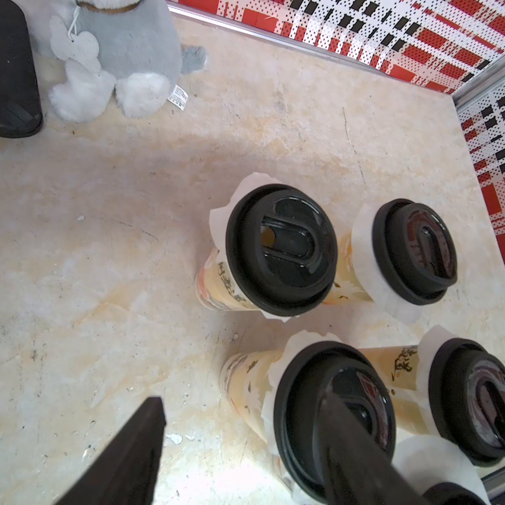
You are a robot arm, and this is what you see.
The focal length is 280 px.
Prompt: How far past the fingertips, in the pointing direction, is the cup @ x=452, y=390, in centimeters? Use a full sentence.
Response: The gripper's remaining advance to be level with the cup @ x=452, y=390 is 8.8 centimeters.

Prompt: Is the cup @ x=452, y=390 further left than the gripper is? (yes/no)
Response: no

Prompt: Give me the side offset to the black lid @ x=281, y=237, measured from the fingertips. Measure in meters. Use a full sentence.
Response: The arm's lateral step to align the jaws with the black lid @ x=281, y=237 is 0.029 meters right.

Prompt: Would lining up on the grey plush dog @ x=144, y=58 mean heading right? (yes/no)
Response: no

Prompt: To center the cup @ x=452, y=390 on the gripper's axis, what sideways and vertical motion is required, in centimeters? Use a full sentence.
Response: To line the gripper up with the cup @ x=452, y=390 in its own frame, it should move 16.6 centimeters right and 10.3 centimeters down.

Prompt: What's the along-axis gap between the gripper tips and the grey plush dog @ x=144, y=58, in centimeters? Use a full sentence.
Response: Moving straight along its axis, the tool tip reaches the level of the grey plush dog @ x=144, y=58 after 30.6 centimeters.

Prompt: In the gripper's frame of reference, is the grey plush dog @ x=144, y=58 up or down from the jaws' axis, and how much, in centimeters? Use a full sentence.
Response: The up/down move of the end effector in its own frame that lines it up with the grey plush dog @ x=144, y=58 is 12.3 centimeters up.

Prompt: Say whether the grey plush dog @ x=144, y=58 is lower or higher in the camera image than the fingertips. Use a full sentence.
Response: The grey plush dog @ x=144, y=58 is higher in the camera image.

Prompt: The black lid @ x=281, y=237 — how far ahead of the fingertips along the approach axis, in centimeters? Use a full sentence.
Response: Moving straight along its axis, the tool tip reaches the level of the black lid @ x=281, y=237 after 11.5 centimeters.

